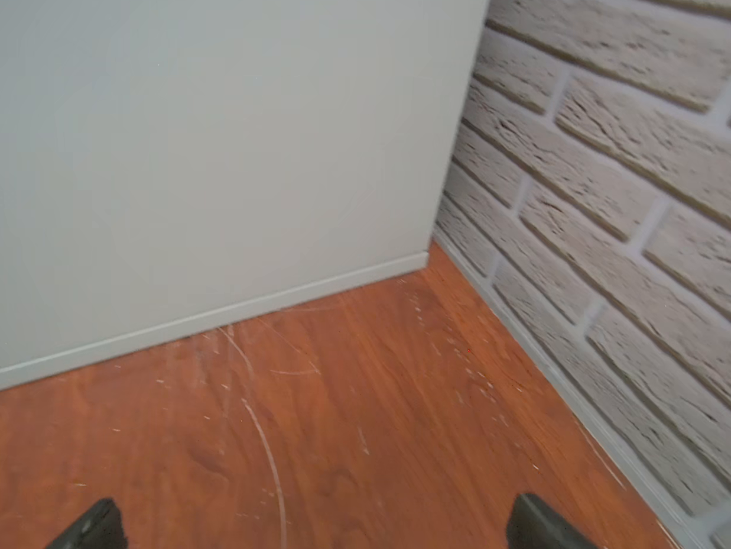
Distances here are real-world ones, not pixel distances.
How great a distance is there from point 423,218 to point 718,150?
20.7cm

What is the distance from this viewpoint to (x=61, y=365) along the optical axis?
0.993 feet

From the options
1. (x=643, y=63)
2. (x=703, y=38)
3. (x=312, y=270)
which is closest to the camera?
(x=703, y=38)

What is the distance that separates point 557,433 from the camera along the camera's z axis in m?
0.326

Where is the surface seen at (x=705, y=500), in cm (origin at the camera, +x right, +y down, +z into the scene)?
(24.4, 15.5, 31.9)

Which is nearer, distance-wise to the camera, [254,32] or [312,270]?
[254,32]

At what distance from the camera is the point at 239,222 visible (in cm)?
30.9

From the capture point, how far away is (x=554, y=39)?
362 mm

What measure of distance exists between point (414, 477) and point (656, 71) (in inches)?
12.06

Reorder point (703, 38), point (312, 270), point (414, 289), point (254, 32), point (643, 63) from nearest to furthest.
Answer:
point (254, 32)
point (703, 38)
point (643, 63)
point (312, 270)
point (414, 289)

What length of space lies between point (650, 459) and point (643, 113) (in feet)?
0.833

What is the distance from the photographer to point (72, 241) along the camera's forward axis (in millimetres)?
253

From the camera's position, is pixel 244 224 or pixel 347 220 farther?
pixel 347 220

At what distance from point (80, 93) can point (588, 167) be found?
14.68 inches

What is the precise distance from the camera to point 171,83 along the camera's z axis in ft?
0.758

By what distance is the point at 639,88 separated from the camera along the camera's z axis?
0.309 meters

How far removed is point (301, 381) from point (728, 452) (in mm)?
303

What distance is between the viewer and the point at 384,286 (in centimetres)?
42.6

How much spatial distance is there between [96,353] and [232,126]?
0.216 meters

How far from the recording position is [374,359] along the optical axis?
1.174 feet

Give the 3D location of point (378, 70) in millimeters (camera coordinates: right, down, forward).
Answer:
(7, -137, 293)

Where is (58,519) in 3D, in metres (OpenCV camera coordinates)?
(-0.204, 0.152, 0.233)

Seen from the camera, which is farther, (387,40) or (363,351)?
(363,351)
